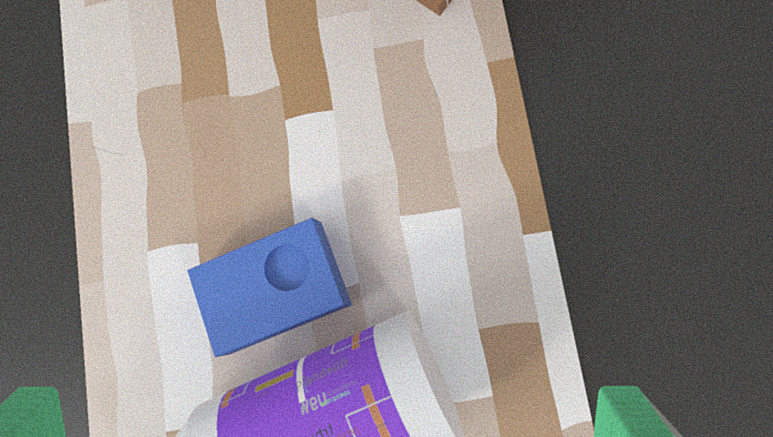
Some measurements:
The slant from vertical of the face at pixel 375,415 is 86°.
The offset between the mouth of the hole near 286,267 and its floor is 0.4 cm.
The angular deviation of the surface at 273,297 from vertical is 90°.
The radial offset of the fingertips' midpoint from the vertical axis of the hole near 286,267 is 7.5 cm.
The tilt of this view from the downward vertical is 12°.
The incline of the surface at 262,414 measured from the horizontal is 31°.
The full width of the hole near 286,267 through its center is 2.2 cm.
